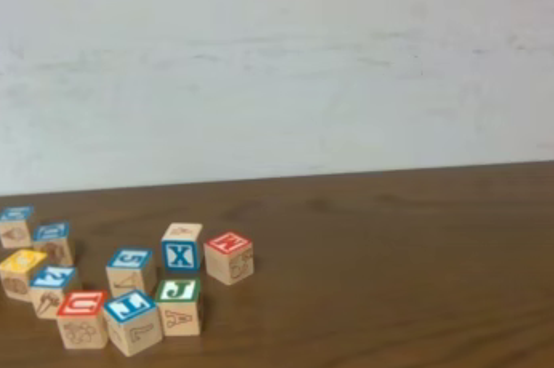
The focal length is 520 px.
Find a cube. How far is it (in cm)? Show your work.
Position in the image: (82, 322)
Edges: (82, 292), (82, 348)
Size in pixels = 348 - 292 = 56 px
Physical size ≈ 4.0 cm
Distance from the camera = focal length * physical size / size in pixels = 520 * 4.0 / 56 = 37.1 cm
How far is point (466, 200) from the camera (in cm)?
53.7
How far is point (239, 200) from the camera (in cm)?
56.9
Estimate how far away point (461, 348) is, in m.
0.35
